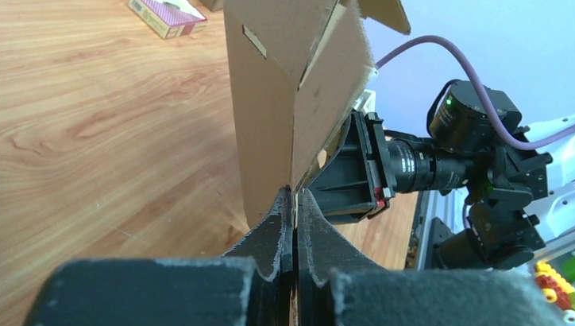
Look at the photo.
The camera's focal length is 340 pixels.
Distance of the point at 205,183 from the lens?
0.350 meters.
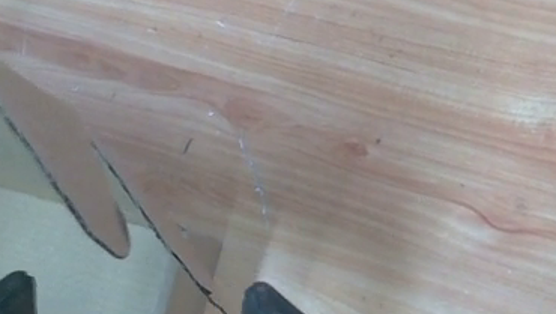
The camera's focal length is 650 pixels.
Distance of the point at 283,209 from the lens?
0.270 meters.
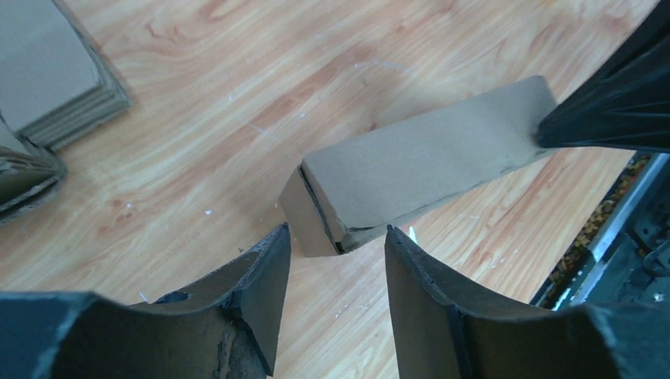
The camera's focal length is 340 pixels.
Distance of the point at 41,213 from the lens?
0.214 meters.
